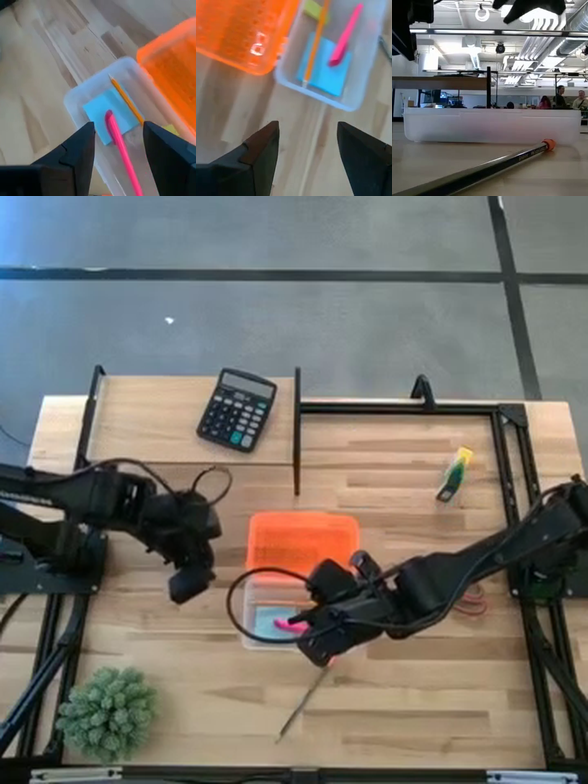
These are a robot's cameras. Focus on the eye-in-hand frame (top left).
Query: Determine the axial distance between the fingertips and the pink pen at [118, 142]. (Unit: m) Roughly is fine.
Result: about 0.13 m
